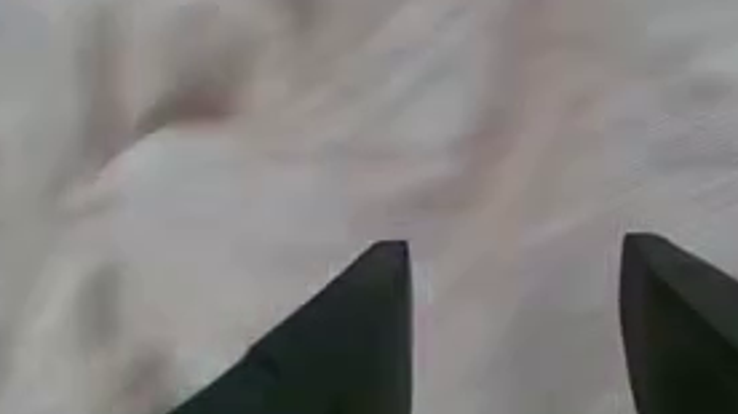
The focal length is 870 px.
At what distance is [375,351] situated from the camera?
77 millimetres

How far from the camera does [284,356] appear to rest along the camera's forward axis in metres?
0.075

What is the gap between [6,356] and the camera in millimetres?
215

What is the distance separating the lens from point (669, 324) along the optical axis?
0.089 meters
